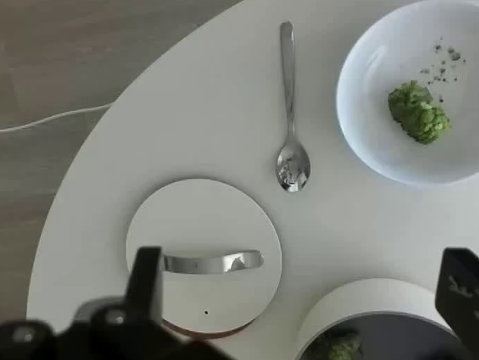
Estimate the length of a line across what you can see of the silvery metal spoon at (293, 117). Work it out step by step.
Physical size ≈ 17.4 cm
Opposite edges: (293, 35), (293, 192)
Size in pixels = 192 − 35 = 157 px
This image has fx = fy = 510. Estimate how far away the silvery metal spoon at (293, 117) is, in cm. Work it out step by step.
Distance from the camera = focal length × physical size ÷ size in pixels = 510 × 17.4 ÷ 157 = 56.5 cm
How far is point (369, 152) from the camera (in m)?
0.539
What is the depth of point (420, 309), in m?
0.503
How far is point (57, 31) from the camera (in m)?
1.437
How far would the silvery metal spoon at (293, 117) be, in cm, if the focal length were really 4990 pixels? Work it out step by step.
Distance from the camera = focal length × physical size ÷ size in pixels = 4990 × 17.4 ÷ 157 = 553.0 cm
